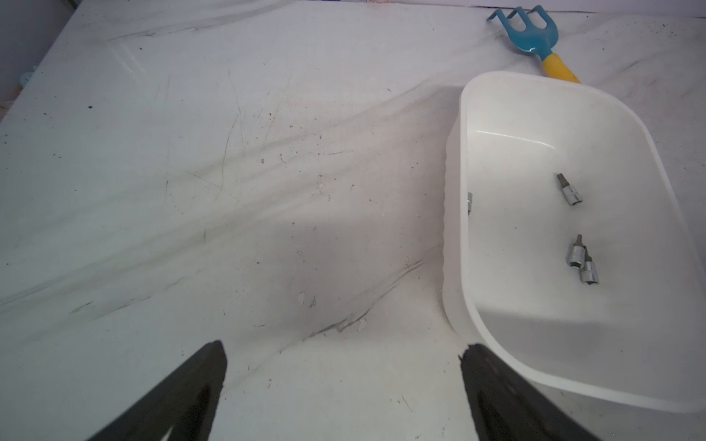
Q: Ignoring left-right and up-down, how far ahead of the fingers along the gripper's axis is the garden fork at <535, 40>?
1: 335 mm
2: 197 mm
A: 1
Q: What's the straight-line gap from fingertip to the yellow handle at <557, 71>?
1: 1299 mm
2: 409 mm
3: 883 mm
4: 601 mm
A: 2
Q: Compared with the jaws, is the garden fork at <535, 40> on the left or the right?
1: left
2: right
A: 2
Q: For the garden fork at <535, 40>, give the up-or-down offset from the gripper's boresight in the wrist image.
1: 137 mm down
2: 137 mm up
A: 2
